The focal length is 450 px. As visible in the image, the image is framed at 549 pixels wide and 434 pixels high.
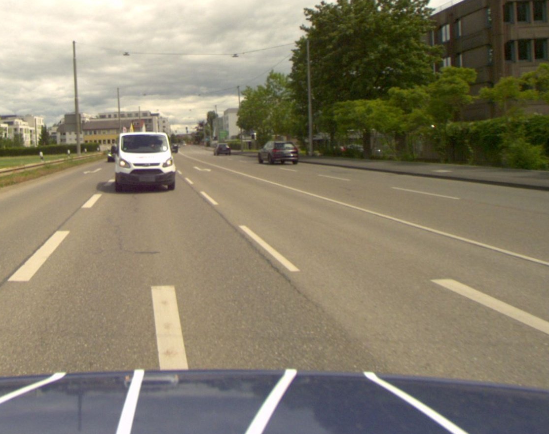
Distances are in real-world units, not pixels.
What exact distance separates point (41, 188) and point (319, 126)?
2931 centimetres

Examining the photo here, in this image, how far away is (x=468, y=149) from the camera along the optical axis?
27.5 meters

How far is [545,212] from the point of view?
12.1m

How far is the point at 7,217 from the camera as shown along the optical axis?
366 inches

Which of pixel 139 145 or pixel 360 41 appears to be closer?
pixel 139 145

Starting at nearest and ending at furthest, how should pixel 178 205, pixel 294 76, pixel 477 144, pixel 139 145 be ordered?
1. pixel 178 205
2. pixel 139 145
3. pixel 477 144
4. pixel 294 76

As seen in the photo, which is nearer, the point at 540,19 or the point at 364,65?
the point at 364,65

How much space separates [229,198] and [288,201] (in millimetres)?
1708

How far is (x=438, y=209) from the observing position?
12.4 meters

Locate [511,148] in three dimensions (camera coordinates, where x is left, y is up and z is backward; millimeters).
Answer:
(-9143, 3029, -21819)

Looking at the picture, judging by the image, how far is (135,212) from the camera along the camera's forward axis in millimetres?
10542

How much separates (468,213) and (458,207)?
949 mm

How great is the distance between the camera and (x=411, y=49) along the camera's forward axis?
39.2m

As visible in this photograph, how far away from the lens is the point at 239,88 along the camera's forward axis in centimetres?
6874

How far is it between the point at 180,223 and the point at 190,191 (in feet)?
20.1

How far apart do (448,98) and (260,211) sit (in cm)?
1666

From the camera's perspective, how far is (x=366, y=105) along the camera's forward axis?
34.3 m

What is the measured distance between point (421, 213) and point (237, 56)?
29377mm

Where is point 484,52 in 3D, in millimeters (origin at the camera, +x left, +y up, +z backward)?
(-16315, 13748, -41831)

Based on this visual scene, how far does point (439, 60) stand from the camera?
1522 inches

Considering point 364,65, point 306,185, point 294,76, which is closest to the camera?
point 306,185

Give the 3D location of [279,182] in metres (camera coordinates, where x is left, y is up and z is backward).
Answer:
(-0.03, 1.41, -18.81)

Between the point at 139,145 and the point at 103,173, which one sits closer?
the point at 139,145
